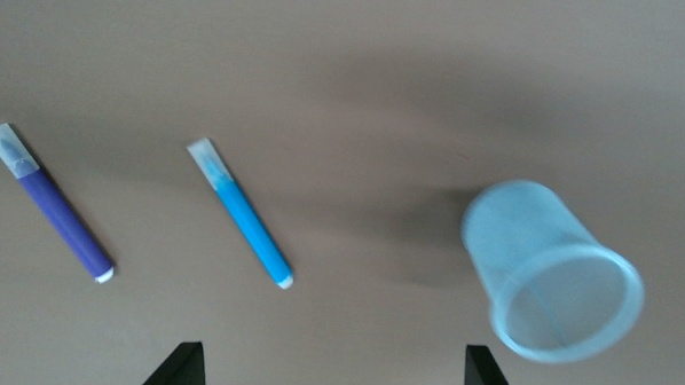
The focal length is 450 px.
- Which side edge, left or right, would the pale blue cup leave the frame through if it took the shortest horizontal path out?
= right
- Which direction, left or right, would you tug the pale blue cup to get it farther from the middle of the image?
= right
